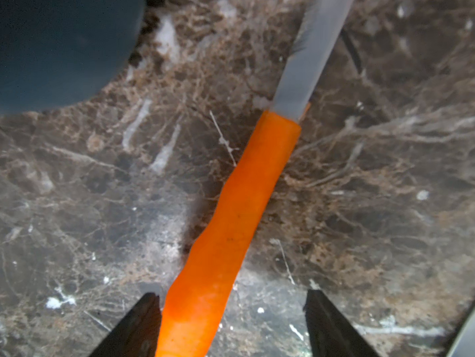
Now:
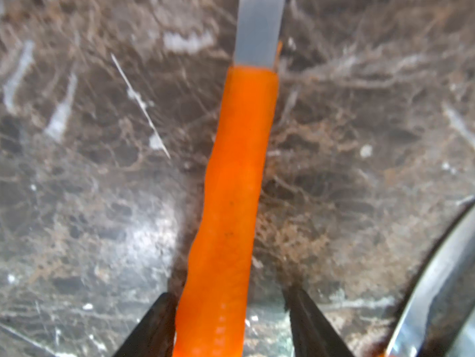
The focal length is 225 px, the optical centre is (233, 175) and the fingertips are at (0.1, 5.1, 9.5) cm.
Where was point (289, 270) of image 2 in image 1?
[344, 294]
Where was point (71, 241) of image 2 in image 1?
[158, 253]
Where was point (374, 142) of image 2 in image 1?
[430, 188]
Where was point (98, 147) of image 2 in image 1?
[190, 180]
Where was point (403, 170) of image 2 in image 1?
[457, 214]
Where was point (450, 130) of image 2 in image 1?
out of view
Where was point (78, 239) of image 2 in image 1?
[164, 252]
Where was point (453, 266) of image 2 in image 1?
out of view
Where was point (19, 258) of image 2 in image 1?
[114, 264]
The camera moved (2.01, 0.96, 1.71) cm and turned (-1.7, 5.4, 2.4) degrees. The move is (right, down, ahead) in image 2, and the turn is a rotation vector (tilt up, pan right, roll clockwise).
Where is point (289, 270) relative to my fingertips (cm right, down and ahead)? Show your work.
Same point in image 1: (344, 294)
Lens distortion: small
Without the rotation = (344, 294) rotated by (1.7, -5.4, -2.4) degrees = (322, 277)
Shift in x = 322 − 289 = 33 px
Pixels from centre = 322 − 233 = 89 px
Depth = (focal length × move right − pixels from centre × move ahead) ÷ shift = (225 × 2.01 − 89 × 1.71) ÷ 33 = (452.25 − 152.19) ÷ 33 = 300.06 ÷ 33 = 9.1 cm
Right of the camera ≈ 2.3 cm
Down from the camera ≈ 3.6 cm
Offset = (right, down, depth) − fingertips = (2.3, 3.6, 9.1) − (0.1, 5.1, 9.5) = (2.2, -1.5, -0.4) cm
Between the fingers? maybe
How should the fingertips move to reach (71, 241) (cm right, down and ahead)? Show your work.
Same point in image 1: (158, 253)
Lens distortion: small
Without the rotation = (158, 253) rotated by (1.7, -5.4, -2.4) degrees = (138, 252)
Shift in x = 138 − 71 = 67 px
Pixels from centre = 138 − 233 = -95 px
Depth = (focal length × move right − pixels from centre × move ahead) ÷ shift = (225 × 2.01 − (-95) × 1.71) ÷ 67 = (452.25 − (-162.45)) ÷ 67 = 614.7 ÷ 67 = 9.2 cm
Right of the camera ≈ -6.6 cm
Down from the camera ≈ 2.5 cm
Offset = (right, down, depth) − fingertips = (-6.6, 2.5, 9.2) − (0.1, 5.1, 9.5) = (-6.7, -2.6, -0.3) cm
Between the fingers? no
